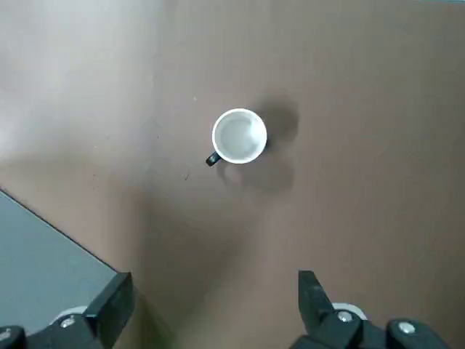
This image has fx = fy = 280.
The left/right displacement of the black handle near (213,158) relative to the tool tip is twenty-eight millimetres left.
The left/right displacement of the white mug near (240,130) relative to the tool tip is twenty millimetres right.
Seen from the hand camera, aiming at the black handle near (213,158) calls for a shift up.
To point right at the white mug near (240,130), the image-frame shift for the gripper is up.
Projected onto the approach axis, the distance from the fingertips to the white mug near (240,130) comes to four hundred twenty-seven millimetres.
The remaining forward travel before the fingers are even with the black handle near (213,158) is three hundred sixty-four millimetres.
